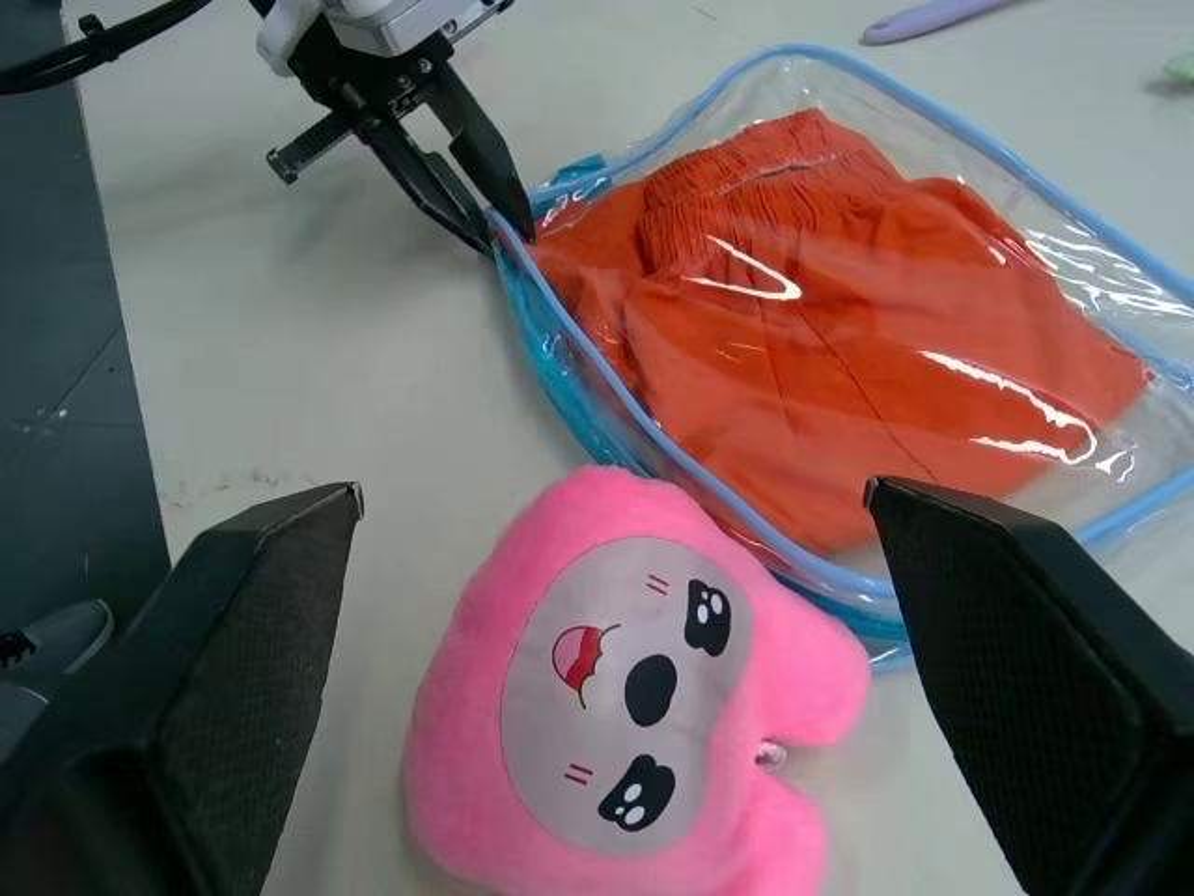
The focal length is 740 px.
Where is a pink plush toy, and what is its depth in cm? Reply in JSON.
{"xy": [624, 663], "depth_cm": 15.0}
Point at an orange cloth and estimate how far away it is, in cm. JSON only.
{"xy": [930, 355], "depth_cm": 25.1}
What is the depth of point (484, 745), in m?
0.147
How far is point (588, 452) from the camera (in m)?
0.265
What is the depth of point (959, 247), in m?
0.277
